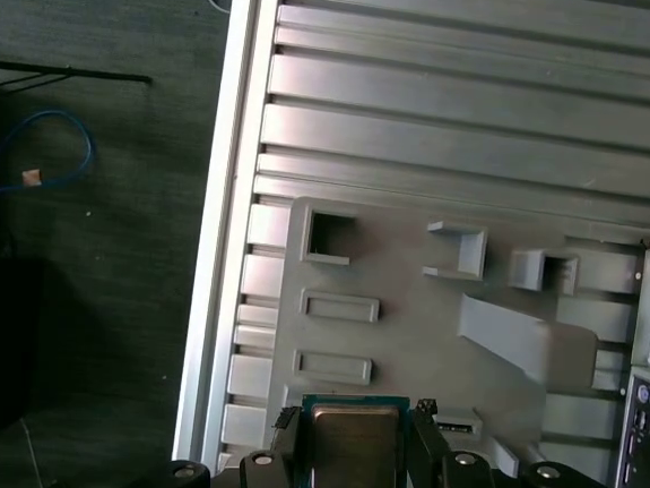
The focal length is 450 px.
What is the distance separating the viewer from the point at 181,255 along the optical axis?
119.4 centimetres

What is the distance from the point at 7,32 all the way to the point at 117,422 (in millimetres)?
1098

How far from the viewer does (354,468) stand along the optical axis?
0.15 meters

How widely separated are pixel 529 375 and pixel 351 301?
146 millimetres

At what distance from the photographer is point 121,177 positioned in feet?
3.96

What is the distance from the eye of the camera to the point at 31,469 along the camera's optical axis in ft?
3.93

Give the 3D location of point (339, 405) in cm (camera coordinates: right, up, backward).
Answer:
(0.5, -5.5, -15.2)

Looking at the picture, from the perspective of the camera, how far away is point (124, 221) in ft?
3.94

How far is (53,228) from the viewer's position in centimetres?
120.1

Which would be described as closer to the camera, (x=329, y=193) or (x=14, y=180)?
(x=329, y=193)

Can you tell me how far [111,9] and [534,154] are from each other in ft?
4.18

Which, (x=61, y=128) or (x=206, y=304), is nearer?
(x=206, y=304)

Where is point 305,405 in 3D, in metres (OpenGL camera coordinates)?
(-0.007, -0.056, -0.155)

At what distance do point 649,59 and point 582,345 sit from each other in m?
0.28

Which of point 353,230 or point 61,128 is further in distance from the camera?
point 61,128

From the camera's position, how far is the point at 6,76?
119.7cm

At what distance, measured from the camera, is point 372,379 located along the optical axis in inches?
13.73

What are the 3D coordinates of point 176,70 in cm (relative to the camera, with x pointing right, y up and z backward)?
(-40.0, 46.7, -121.1)

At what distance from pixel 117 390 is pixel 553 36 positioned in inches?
48.98

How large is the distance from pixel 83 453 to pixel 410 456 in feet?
4.42

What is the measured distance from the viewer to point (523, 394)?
35.1 cm
